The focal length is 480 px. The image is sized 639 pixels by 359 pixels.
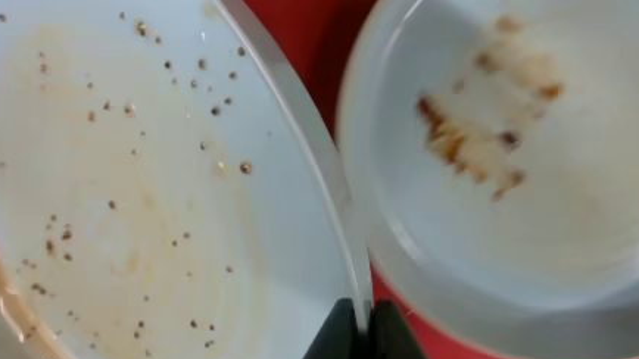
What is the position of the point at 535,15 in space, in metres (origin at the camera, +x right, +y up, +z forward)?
(0.092, 0.070, 0.190)

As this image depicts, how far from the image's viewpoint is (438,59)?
0.633 feet

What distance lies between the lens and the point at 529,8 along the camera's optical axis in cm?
18.9

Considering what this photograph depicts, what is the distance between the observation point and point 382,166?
0.201 meters

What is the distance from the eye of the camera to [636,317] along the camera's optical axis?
203mm

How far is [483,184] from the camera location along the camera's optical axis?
0.207 metres

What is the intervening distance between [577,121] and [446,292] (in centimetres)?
9.6

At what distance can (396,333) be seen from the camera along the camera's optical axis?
76 mm

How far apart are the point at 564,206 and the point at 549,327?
54mm

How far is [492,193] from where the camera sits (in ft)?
0.683

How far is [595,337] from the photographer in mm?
203

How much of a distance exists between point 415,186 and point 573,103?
79 millimetres

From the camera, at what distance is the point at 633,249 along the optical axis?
20.8cm

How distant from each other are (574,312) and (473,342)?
5.2 cm

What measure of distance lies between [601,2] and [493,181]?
8.9 centimetres

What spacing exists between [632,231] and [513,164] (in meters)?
0.065

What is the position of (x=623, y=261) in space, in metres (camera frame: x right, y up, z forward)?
(0.140, -0.038, 0.209)

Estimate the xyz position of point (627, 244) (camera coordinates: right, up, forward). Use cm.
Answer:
(14.2, -3.0, 20.8)
